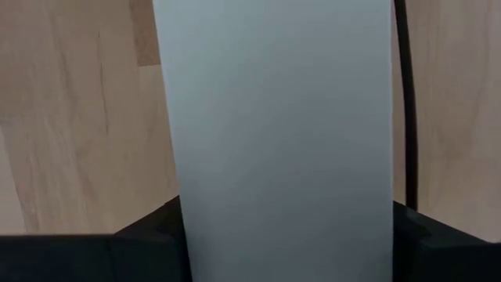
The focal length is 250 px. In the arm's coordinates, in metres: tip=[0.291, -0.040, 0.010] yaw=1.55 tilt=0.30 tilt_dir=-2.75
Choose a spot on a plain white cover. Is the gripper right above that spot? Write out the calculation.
Plain white cover: pixel (274, 133)
Spot straight below the gripper: (276, 185)
Gap right in the image ≈ -0.001 m
Gap up in the image ≈ 0.025 m
Image right, in the arm's axes = (cos(yaw), sin(yaw)) = (cos(1.55), sin(1.55)) = (0.021, 1.000)
Image up, in the arm's axes = (-sin(yaw), cos(yaw)) = (-1.000, 0.021)
Move = gap right · image right + gap up · image up = -0.001 · (0.021, 1.000) + 0.025 · (-1.000, 0.021) = (-0.025, 0.000) m
New position = tip + move = (0.291, -0.040) + (-0.025, 0.000) = (0.266, -0.040) m
Distance to move = √((-0.025)² + 0.000²) = 0.025 m
Lined up (within 0.02 m)? 0.025 ≥ 0.02, so no
